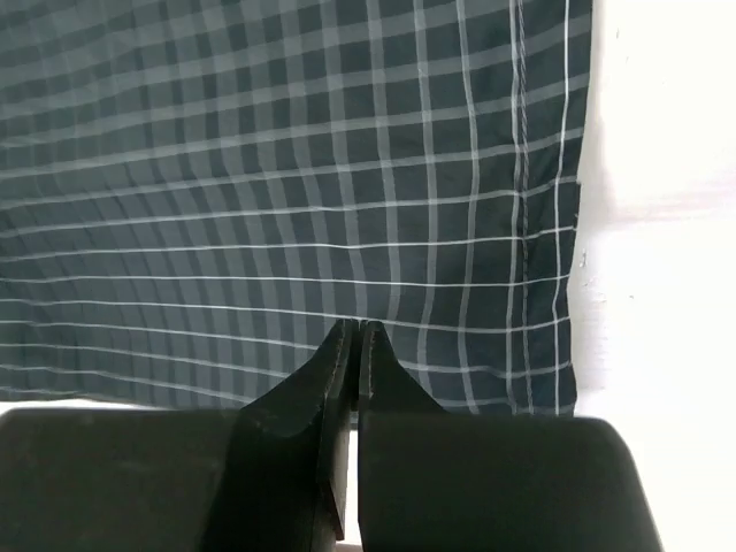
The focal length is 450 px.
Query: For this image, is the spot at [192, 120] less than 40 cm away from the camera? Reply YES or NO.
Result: YES
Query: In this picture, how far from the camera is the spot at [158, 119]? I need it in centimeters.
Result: 20.4 cm
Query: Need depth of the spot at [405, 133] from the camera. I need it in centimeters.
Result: 16.7 cm
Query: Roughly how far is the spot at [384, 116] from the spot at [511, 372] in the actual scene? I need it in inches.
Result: 4.3 in
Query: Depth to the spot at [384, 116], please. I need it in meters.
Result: 0.168 m
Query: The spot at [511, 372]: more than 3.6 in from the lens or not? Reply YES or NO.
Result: YES
